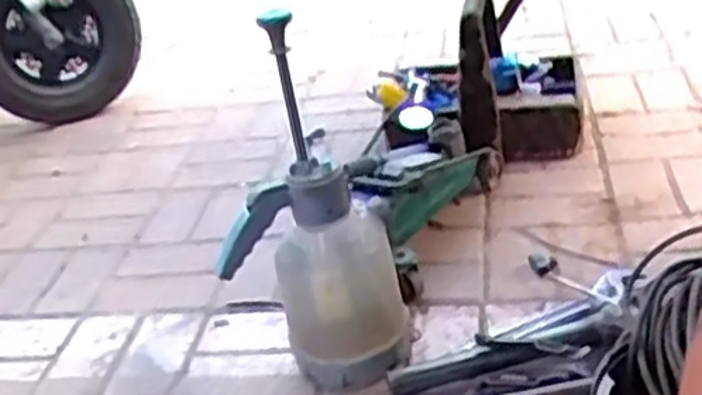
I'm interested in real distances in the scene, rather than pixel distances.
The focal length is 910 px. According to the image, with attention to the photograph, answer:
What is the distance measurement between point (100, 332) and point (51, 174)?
566mm

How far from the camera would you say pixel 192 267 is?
1393 mm

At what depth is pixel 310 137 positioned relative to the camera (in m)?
1.716

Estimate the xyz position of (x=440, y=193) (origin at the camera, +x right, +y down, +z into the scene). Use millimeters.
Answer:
(137, -5, 1389)

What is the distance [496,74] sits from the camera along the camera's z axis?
1599mm

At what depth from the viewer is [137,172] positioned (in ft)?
5.577

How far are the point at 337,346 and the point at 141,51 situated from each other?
4.473 ft

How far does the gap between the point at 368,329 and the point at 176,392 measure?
258mm

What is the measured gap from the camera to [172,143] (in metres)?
1.784

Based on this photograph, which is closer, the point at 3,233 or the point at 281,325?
the point at 281,325

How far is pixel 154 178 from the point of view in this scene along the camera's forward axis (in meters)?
1.692

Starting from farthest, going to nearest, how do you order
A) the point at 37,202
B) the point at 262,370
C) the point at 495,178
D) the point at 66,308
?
the point at 37,202
the point at 495,178
the point at 66,308
the point at 262,370

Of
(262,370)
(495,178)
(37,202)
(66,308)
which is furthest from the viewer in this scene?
(37,202)

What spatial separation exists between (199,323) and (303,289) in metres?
0.303

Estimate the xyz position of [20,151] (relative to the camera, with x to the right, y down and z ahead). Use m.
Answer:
(-0.674, -0.093, 1.829)

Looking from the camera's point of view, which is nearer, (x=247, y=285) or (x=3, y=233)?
(x=247, y=285)

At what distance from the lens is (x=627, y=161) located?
153.7 centimetres

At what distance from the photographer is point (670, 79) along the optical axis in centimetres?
187.1

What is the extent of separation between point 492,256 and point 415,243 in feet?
0.387

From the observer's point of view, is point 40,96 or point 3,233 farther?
point 40,96

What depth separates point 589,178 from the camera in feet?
4.942

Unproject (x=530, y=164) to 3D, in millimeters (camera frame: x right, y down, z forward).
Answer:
(302, -56, 1530)

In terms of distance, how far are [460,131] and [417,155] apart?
0.437 ft
